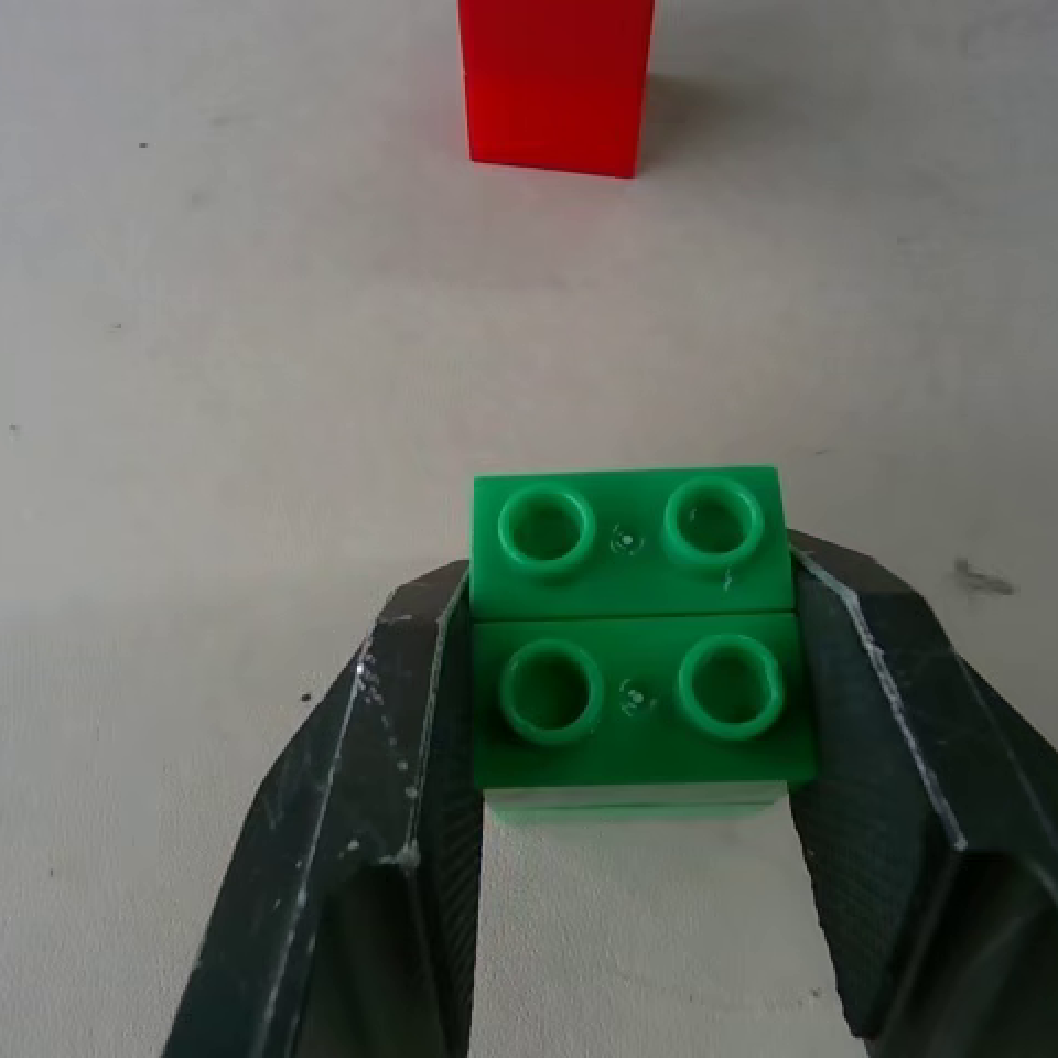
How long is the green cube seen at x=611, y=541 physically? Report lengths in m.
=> 0.032
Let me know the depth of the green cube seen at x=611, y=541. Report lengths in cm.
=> 8.8
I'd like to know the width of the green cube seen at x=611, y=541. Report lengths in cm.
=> 1.5
